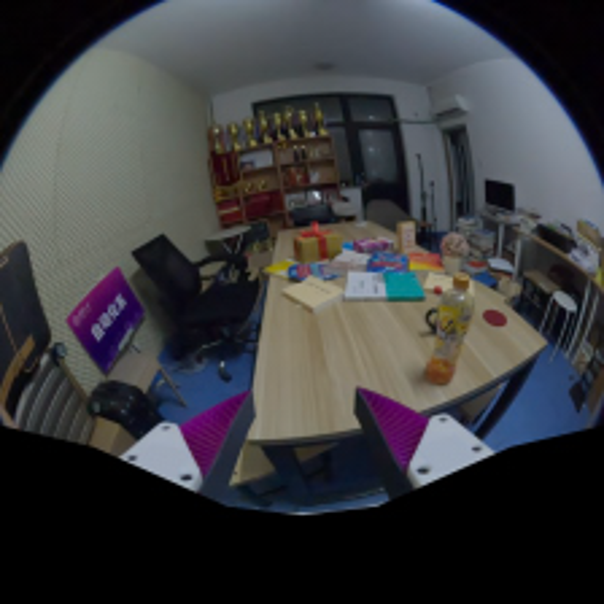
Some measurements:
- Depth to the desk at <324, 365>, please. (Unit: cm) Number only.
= 51.3
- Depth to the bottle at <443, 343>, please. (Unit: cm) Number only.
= 36.3
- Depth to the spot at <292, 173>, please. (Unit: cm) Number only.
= 287.5
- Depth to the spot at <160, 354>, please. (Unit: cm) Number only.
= 157.9
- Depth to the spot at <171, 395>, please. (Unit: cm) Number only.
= 136.4
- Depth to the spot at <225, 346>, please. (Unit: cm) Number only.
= 181.3
